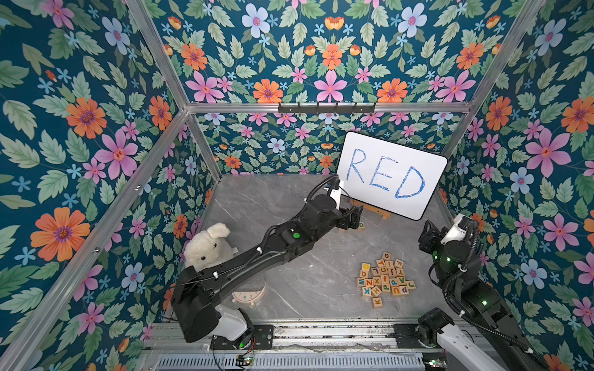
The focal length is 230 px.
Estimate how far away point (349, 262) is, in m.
0.920
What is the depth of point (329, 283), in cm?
87.1
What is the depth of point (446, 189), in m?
1.168
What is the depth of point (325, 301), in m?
0.831
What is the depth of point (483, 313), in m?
0.461
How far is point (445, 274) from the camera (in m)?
0.532
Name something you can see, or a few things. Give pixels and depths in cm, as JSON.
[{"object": "wooden G letter block", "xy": [386, 256], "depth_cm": 90.6}, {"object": "wooden J letter block green", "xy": [411, 285], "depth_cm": 83.9}, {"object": "wooden K letter block orange", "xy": [376, 300], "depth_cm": 80.1}]
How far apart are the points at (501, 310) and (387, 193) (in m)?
0.584
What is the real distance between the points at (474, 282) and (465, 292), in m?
0.041
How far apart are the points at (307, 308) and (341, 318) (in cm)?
12.8
